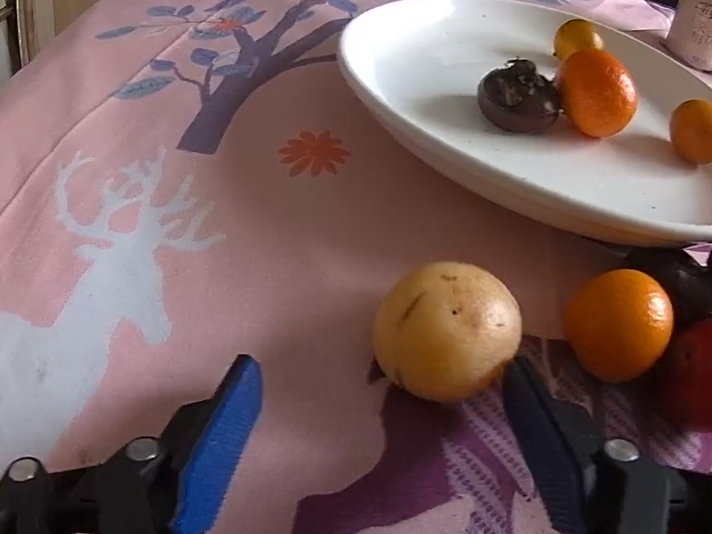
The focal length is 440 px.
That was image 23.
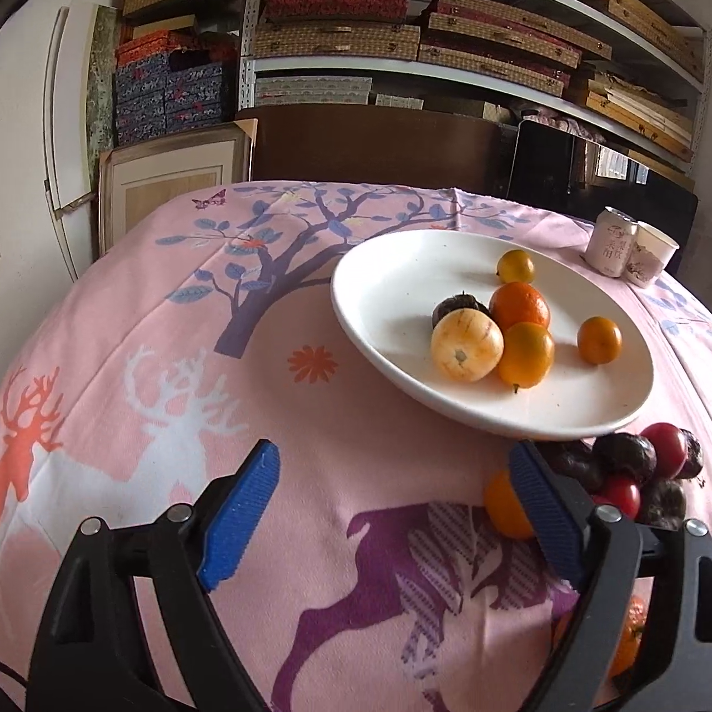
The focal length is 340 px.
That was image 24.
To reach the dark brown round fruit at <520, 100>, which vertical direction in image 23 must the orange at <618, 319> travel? up
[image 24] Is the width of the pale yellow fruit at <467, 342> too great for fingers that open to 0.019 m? yep
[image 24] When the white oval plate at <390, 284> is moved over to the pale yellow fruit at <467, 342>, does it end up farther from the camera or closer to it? closer
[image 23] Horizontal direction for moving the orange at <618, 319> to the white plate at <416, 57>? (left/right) left
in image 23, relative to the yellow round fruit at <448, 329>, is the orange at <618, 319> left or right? right
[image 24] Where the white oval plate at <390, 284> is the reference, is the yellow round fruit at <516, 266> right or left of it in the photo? right
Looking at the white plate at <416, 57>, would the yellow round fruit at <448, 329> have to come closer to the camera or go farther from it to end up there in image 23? farther
